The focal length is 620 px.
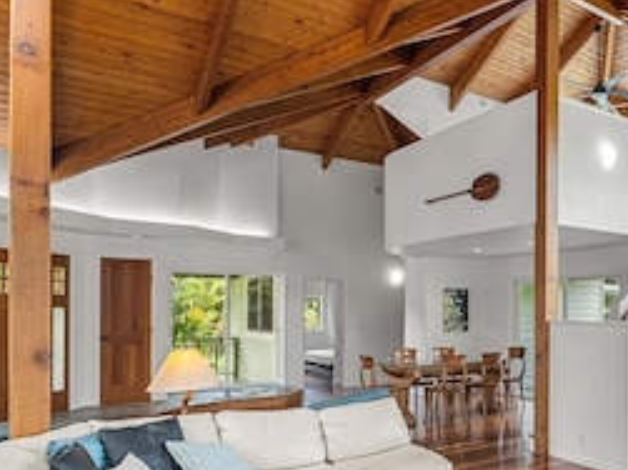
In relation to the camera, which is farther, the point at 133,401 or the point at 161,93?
the point at 133,401

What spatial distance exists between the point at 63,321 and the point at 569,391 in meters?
6.81

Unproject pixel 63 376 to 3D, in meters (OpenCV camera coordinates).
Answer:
(-3.02, 1.91, 9.38)

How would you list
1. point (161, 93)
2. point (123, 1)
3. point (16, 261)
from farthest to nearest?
point (161, 93) → point (123, 1) → point (16, 261)

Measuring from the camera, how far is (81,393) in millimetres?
9549

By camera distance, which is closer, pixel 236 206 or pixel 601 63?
pixel 601 63

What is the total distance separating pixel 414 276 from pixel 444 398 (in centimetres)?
284

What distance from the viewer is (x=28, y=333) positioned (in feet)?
13.2

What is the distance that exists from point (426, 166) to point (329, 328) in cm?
544

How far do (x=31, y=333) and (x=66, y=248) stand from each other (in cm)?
569

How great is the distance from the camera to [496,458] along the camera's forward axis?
549 cm

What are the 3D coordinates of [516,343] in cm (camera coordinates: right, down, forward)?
(342, 184, 991)

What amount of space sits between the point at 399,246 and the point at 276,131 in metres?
2.98

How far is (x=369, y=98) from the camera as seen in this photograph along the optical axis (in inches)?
383

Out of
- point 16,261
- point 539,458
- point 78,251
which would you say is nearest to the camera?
point 16,261

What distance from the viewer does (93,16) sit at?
6.48m

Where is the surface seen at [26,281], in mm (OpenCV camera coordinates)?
(-1470, 289, 4088)

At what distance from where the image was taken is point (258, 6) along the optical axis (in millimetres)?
6479

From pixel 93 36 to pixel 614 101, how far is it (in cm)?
550

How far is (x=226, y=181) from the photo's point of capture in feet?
34.9

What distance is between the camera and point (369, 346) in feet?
38.5

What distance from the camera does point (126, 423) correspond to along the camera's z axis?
409cm

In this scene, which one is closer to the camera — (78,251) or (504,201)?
(504,201)
